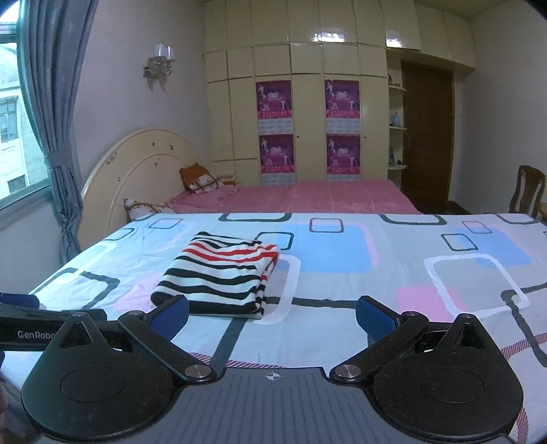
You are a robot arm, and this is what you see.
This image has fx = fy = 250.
- the cream arched headboard depth value (m): 1.5
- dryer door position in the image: not visible
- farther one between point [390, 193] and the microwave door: no microwave door visible
- the tall cream wardrobe at [307, 113] observed depth (m): 2.5
- point [405, 56] z distance from camera (m): 2.3
- measured depth of the dark door (m): 2.8
